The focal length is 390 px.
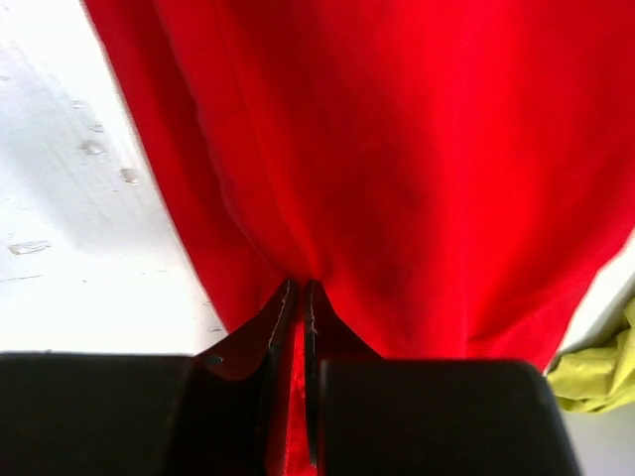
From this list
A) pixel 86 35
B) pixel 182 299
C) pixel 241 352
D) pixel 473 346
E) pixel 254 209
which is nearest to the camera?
pixel 241 352

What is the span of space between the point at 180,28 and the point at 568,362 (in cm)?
39.6

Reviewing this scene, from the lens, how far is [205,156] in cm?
13.9

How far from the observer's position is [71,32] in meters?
0.11

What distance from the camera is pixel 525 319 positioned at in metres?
0.22

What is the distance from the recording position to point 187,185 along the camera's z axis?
145 mm

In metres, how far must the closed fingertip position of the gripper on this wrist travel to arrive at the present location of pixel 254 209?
0.03

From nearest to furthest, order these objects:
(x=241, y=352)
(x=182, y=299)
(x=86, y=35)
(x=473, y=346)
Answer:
(x=241, y=352) → (x=86, y=35) → (x=182, y=299) → (x=473, y=346)

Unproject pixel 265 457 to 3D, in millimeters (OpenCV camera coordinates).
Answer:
(-9, 36, 66)

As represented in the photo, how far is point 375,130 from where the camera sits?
13.4cm

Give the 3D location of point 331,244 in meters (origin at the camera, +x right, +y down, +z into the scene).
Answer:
(0.006, 0.000, 0.161)

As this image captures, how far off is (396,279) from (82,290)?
138 millimetres

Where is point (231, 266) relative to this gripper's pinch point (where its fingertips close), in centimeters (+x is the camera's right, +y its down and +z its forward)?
(-3.1, -0.7, 2.1)

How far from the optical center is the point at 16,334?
17.6cm

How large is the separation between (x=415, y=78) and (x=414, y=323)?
0.351 feet

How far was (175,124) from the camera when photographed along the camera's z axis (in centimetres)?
13.0

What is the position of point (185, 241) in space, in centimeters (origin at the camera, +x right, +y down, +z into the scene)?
(-5.5, -0.1, 16.1)

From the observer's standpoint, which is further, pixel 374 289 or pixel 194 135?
pixel 374 289

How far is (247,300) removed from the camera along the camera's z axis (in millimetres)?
181

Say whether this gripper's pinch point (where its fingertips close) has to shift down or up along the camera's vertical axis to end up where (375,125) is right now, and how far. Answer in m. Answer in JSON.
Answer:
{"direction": "up", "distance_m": 0.057}

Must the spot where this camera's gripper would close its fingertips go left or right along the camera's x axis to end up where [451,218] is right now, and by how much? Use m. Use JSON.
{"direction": "right", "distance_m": 0.061}

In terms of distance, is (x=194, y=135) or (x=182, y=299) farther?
(x=182, y=299)

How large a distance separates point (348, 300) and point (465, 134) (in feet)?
0.28

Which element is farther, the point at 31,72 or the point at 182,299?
the point at 182,299

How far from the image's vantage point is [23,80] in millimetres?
116

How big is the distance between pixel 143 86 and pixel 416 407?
12.6 centimetres

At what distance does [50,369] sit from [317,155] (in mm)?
118
